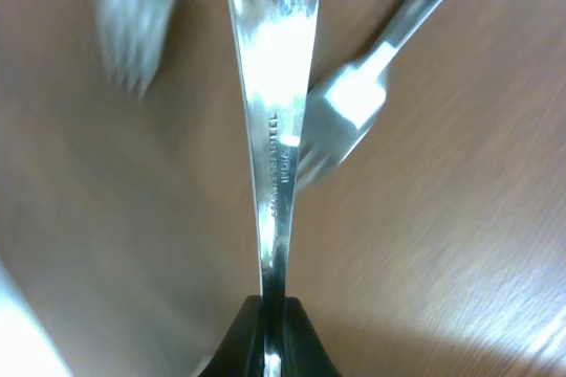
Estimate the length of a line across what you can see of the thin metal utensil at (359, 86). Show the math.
Actual size ≈ 2.2 cm
Edge pixels: (338, 69), (383, 105)
Size in the image = √((383 − 338)² + (105 − 69)²) = 58 px
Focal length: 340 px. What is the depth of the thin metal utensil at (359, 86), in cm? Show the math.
Distance = focal length × actual size ÷ size in the image = 340 × 2.2 ÷ 58 = 12.9 cm
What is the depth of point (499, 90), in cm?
12.1
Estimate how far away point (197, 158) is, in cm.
17.3
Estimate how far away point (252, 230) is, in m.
0.190
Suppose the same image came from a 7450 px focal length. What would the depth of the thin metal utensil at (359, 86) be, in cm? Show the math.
Distance = focal length × actual size ÷ size in the image = 7450 × 2.2 ÷ 58 = 282.6 cm
